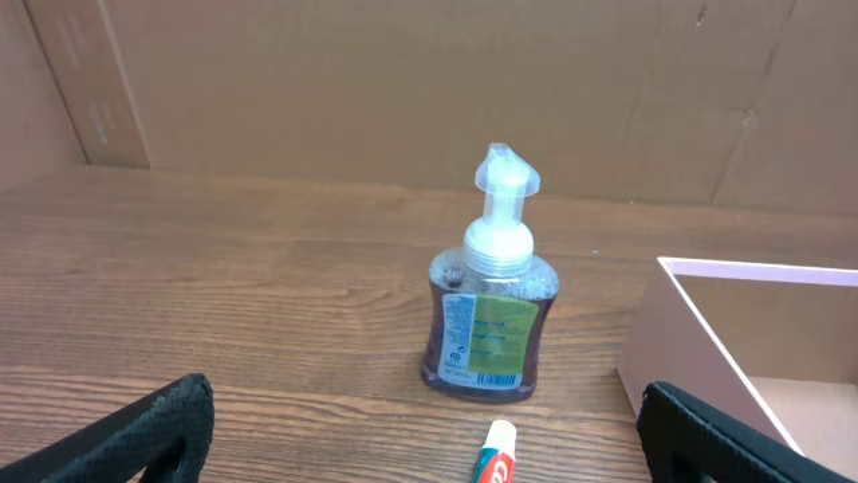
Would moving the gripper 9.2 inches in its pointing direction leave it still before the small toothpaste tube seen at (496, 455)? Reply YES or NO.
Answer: NO
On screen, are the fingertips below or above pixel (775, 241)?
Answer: below
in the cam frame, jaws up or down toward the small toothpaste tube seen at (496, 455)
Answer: down
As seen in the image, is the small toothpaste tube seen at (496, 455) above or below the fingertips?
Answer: below
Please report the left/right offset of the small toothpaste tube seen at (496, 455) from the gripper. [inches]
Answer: right by 1.5
